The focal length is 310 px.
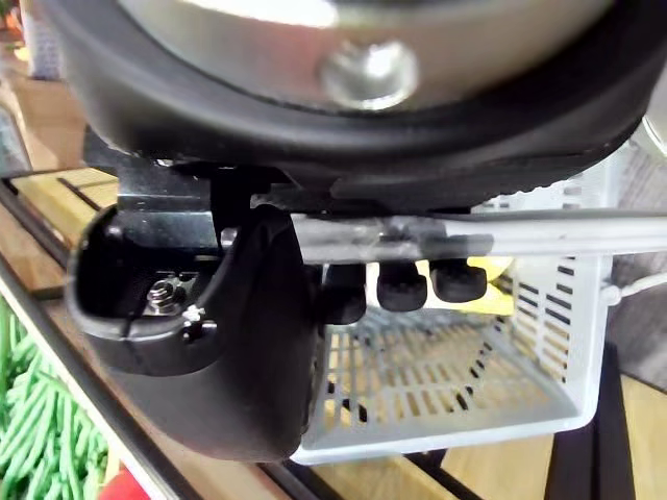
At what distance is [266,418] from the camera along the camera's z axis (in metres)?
0.066

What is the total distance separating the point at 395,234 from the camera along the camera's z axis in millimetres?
98

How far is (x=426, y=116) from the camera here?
4.5 cm

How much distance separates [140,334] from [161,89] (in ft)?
0.110

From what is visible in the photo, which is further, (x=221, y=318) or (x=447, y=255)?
(x=447, y=255)

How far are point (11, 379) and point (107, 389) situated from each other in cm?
25.8

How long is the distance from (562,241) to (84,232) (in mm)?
135

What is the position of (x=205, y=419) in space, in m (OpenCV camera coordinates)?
(-0.024, 0.029, 0.057)

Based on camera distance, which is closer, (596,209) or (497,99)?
(497,99)

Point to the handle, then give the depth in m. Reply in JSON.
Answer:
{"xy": [500, 232], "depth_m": 0.105}

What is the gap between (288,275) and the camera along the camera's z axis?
7.0 centimetres

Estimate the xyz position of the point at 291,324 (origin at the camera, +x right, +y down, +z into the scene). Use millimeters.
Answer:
(-11, 16, 74)

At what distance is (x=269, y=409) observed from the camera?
66 millimetres

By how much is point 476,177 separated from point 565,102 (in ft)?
0.059

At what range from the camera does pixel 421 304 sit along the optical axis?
0.396ft

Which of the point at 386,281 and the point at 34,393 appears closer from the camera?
the point at 386,281

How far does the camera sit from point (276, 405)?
6.8cm

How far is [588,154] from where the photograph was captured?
5.6 centimetres
